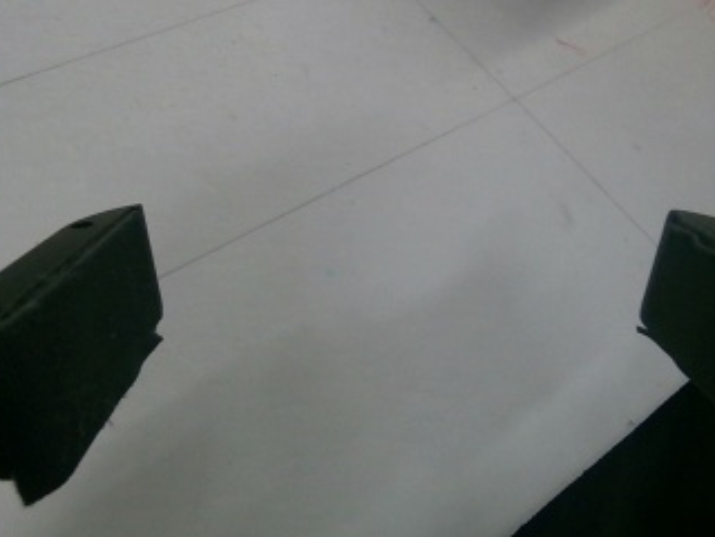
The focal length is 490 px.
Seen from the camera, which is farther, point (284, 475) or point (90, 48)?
point (90, 48)

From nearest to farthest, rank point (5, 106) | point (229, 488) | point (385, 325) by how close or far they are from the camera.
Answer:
point (229, 488) < point (385, 325) < point (5, 106)

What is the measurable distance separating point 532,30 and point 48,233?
190mm

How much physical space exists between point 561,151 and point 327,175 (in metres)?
0.083

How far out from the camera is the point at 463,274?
0.474 ft

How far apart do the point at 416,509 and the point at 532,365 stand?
0.049 meters

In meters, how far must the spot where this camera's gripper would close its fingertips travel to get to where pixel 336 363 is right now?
0.040

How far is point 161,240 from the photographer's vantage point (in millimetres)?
142

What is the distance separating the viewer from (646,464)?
124 millimetres

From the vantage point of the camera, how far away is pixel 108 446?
117 mm

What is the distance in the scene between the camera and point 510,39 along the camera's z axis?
191mm

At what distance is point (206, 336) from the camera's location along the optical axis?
130 millimetres

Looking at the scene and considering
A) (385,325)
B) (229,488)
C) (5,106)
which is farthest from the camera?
(5,106)

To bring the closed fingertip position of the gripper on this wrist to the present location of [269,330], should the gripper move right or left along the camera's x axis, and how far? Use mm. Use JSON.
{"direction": "left", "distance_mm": 32}

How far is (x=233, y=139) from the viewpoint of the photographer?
0.525 feet

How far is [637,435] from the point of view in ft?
0.419

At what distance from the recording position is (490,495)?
118mm

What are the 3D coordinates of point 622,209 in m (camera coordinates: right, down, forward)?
(0.089, -0.020, 0.159)

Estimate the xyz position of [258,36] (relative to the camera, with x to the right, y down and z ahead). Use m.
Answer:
(-0.037, -0.086, 0.182)

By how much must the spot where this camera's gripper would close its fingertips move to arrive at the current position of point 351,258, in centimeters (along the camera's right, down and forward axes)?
(-0.9, 0.2, 3.6)

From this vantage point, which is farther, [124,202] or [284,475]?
[124,202]

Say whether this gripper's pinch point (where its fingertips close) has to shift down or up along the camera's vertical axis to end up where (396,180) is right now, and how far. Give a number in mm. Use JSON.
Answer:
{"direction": "up", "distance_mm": 24}

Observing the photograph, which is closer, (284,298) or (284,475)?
(284,475)

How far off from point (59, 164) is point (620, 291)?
0.578ft

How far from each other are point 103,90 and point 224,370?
107 millimetres

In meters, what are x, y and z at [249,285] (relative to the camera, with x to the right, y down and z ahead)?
(-0.030, 0.005, 0.138)

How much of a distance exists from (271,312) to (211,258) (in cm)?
2.4
